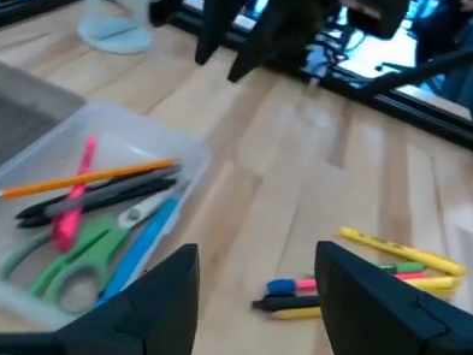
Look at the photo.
**Question:** To get the pink pen at (68, 220) closer to the gripper, should someone slide it right or left in the camera image?
**Answer:** Right

**Question:** Camera's view: is leftward or rightward the way to push the pink pen at (68, 220) so it ends up touching the yellow marker at (412, 254)?
**Answer:** Rightward

**Question:** Would a gripper nudging the yellow marker at (412, 254) straight to the image's closest side edge push it left or right?
**Answer:** Right

